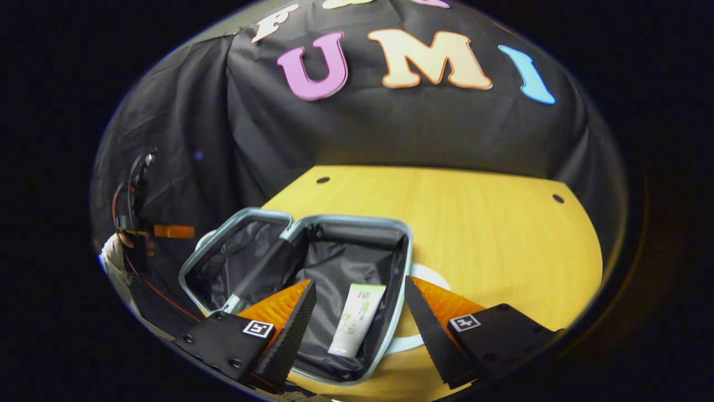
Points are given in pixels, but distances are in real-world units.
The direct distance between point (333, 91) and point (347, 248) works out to 0.543 metres.
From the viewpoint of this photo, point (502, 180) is 0.453 metres away.
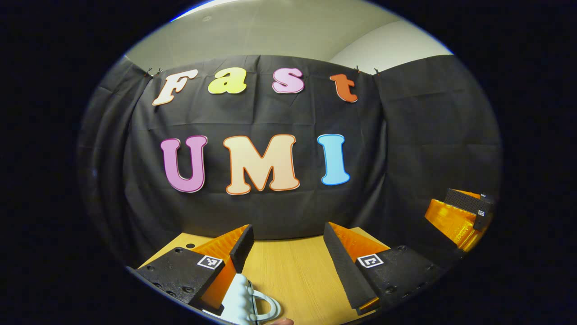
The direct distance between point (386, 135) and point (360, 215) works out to 0.597 metres.
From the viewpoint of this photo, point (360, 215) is 0.762 metres away.
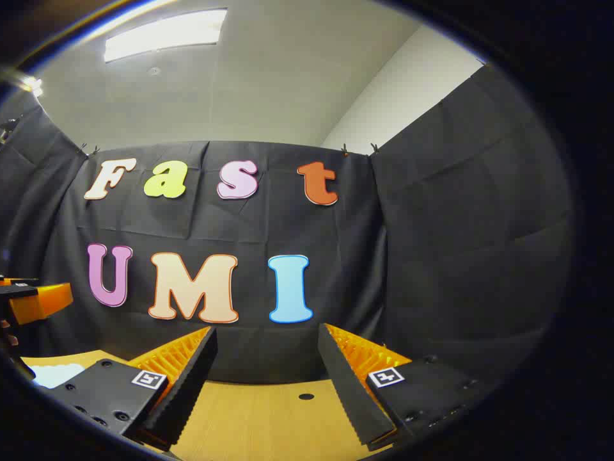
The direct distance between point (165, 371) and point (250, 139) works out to 2.826 metres.
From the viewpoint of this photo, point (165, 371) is 0.063 metres away.
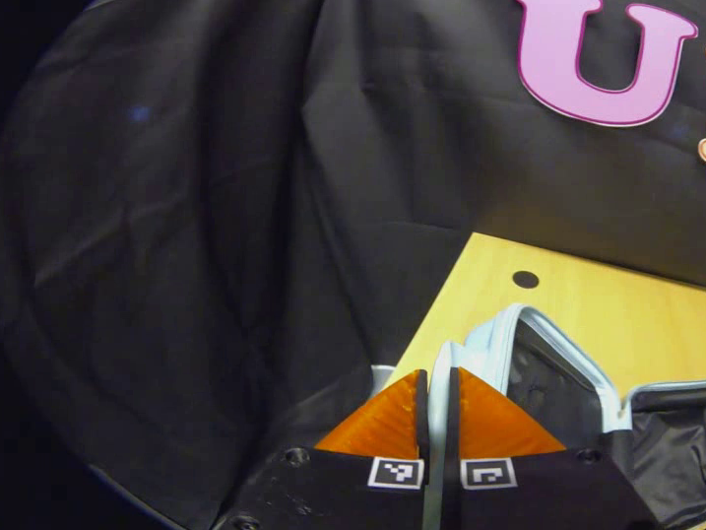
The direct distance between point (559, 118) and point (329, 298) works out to 0.686 metres.
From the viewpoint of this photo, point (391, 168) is 0.629 metres away.
